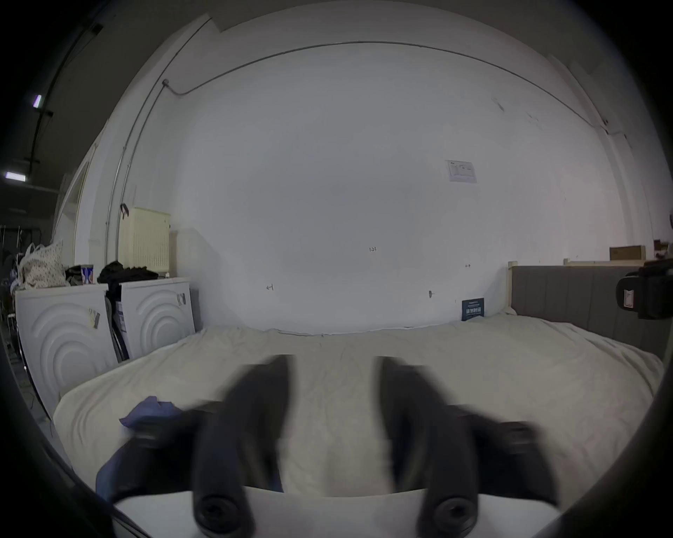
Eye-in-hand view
<question>From the camera's point of view, is the spot at (262,341) or the spot at (379,176) farther away?</question>
<answer>the spot at (379,176)</answer>
<question>Now find how far the spot at (262,341) is from the spot at (290,244). (in inches)</question>
<answer>approximately 23.1in</answer>
<question>Tell me the distance from the viewpoint to the spot at (442,108). (in inches)</question>
<answer>approximately 41.9in</answer>
<question>What depth would a depth sensor at the camera report for the spot at (306,310) in inches?</question>
<answer>approximately 46.1in</answer>
<question>So how far away from us is the spot at (290,244) in this picture in inches?</question>
<answer>approximately 46.5in</answer>
<question>Give the depth of the spot at (393,228) relative to the camera. (in inches)</question>
<answer>approximately 44.2in</answer>
<question>Measure how far the spot at (373,307) and the spot at (393,228) are from each other. (in inches)</question>
<answer>approximately 18.7in</answer>
